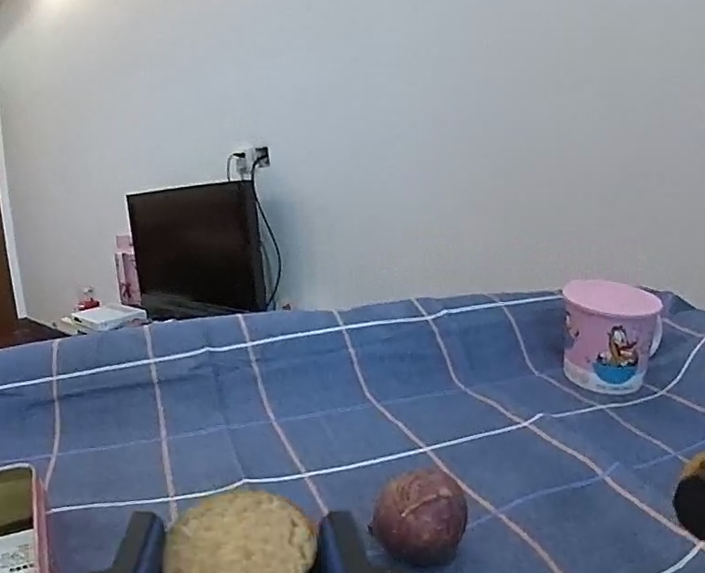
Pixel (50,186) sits 3.08 m from the camera.
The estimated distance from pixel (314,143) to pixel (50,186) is 2.25 m.
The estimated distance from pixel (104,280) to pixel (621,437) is 2.84 m.
